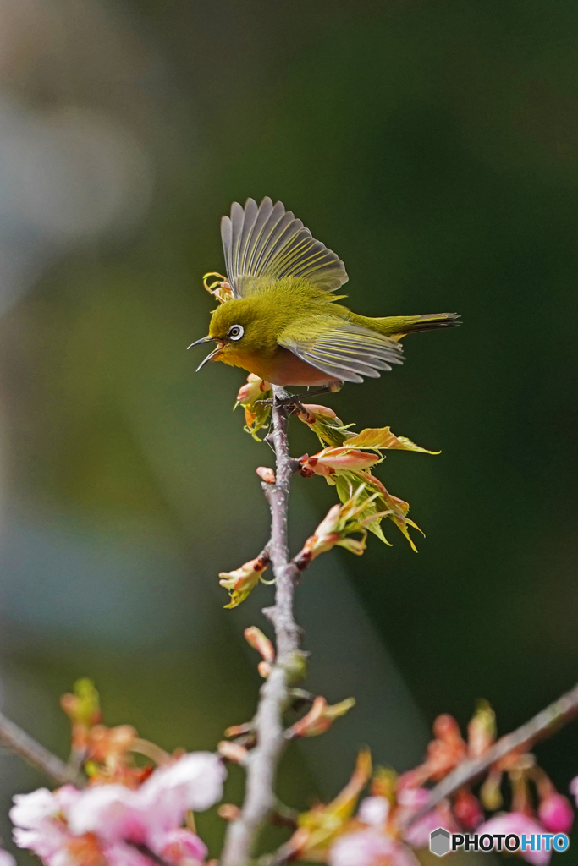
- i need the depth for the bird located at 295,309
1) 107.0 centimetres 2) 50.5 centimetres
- 2)
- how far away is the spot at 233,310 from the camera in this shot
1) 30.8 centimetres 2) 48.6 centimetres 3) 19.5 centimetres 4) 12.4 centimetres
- 2)
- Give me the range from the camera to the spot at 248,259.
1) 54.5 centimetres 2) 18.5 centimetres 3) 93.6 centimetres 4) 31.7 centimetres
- 1)
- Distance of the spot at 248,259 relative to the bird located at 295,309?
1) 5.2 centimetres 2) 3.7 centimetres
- 1)
